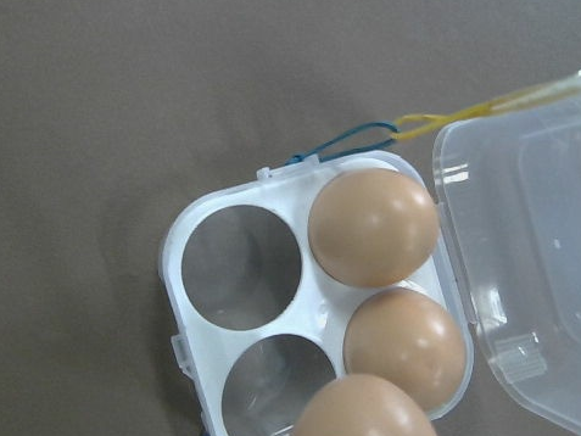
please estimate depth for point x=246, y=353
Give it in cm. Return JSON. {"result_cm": 22.5}
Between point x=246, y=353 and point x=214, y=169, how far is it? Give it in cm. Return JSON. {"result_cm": 7.4}
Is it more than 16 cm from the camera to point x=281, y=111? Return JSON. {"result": true}
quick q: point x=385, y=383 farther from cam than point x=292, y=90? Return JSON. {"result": false}
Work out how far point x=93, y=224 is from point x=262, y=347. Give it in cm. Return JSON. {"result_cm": 8.0}
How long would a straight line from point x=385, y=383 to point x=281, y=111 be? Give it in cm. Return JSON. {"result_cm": 12.7}
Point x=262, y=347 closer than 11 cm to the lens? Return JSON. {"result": false}
